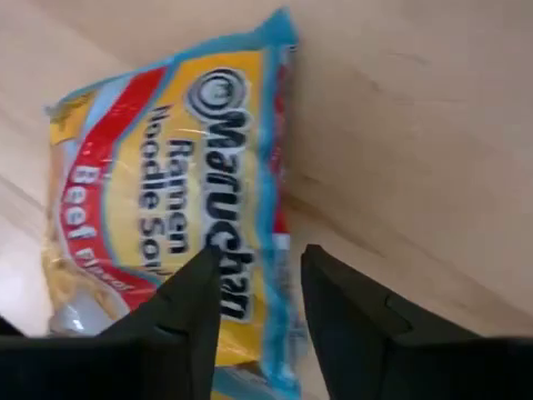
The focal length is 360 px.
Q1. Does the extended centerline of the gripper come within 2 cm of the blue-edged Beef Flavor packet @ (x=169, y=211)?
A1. no

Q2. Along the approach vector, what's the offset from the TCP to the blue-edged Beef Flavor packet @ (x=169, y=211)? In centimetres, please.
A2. about 1.0 cm

